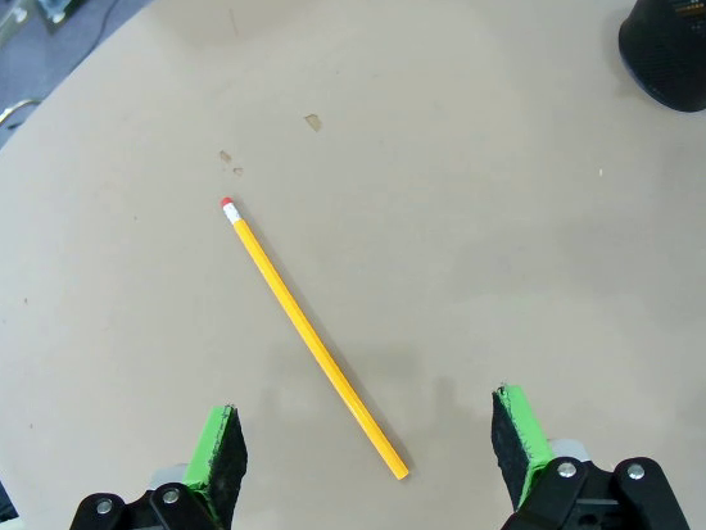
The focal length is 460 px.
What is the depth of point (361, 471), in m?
0.240
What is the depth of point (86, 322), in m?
0.276
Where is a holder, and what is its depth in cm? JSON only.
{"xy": [692, 39], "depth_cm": 16.7}
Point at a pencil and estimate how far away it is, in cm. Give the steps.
Position in the image: (312, 338)
Endpoints: (222, 201), (404, 478)
Apparent span = √((404 − 222)² + (478 − 201)²) = 331 px
Real span ≈ 18.5 cm
Distance from the camera = focal length × real span / apparent span = 460 × 18.5 / 331 = 25.7 cm
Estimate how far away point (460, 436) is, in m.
0.233
